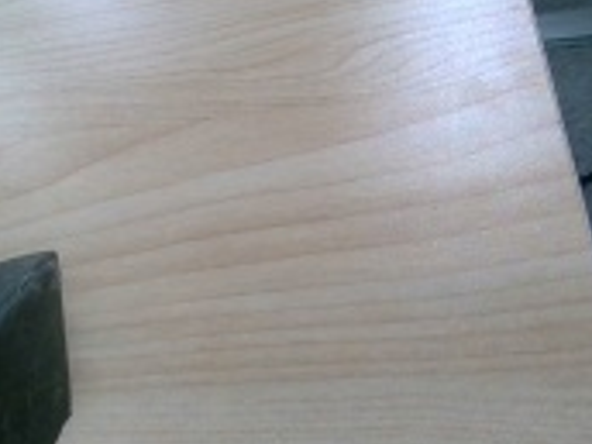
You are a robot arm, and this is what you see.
1. Please report the distance between the lens and the spot at (270, 139). [m] Number only.
0.193
2. The spot at (476, 266): more than 0.4 m from the lens or not?
no
3. How far away from the viewer does the spot at (311, 94) sit, in m? Number only.
0.203
4. Distance of the spot at (77, 25) from the lens, in m? Number only.
0.254
5. Check whether the distance from the camera to the spot at (132, 280) exceeds 0.23 m.
no
